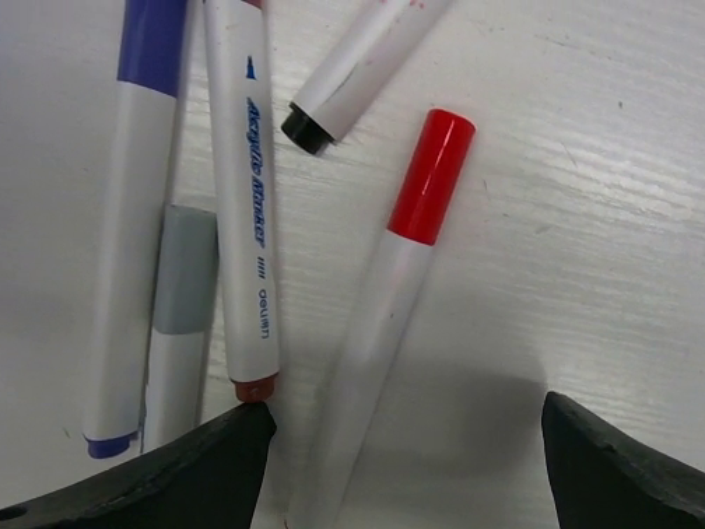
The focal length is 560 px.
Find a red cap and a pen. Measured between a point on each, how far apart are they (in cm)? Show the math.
Red cap: pixel (444, 143), depth ~ 12.6 cm
Pen: pixel (400, 262), depth ~ 13.5 cm
Gap in the image plane ~ 2.8 cm
Depth gap = 13.5 - 12.6 = 0.9 cm
Total distance = sqrt(gap in the image plane**2 + depth gap**2) = sqrt(2.8**2 + 0.9**2) = 2.9 cm
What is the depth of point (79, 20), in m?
0.122
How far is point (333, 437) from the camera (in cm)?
14.8
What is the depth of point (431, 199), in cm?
12.9
